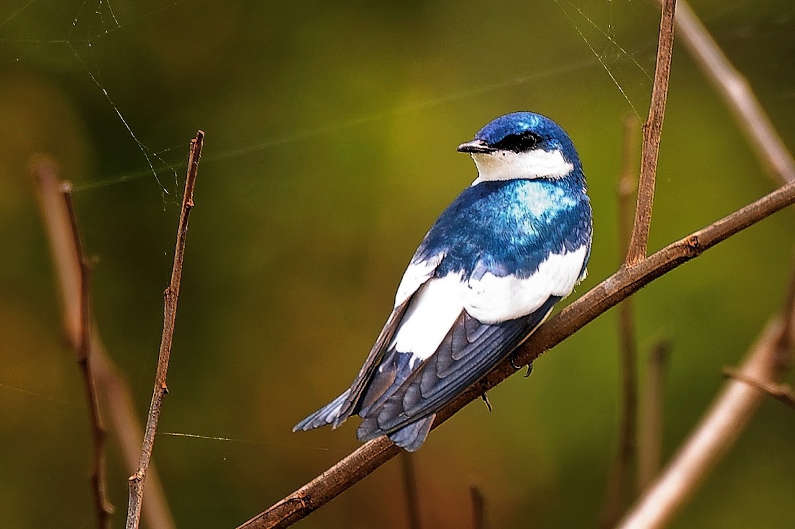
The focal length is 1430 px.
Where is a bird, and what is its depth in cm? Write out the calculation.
Position in the image: (476, 281)
Opposite edges: (366, 440), (569, 138)
Apparent size = sqrt((569 - 366)**2 + (440 - 138)**2) = 364 px
Real size ~ 13.0 cm
Depth = focal length * real size / apparent size = 1430 * 13.0 / 364 = 51.1 cm
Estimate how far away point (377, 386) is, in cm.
46.9
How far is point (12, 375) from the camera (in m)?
0.732
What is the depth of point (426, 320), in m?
0.493
